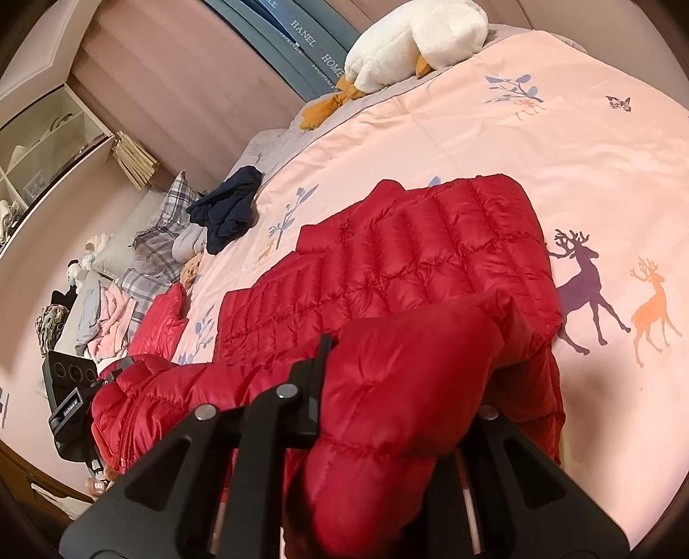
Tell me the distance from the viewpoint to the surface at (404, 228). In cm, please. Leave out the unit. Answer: 22.7
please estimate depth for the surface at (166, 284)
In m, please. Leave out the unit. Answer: 0.983
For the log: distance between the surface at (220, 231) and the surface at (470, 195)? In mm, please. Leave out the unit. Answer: 786
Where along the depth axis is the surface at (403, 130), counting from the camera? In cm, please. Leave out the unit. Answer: 50.7
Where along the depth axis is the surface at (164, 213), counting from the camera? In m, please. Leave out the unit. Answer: 1.133
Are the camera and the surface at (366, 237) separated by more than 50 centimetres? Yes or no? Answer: no
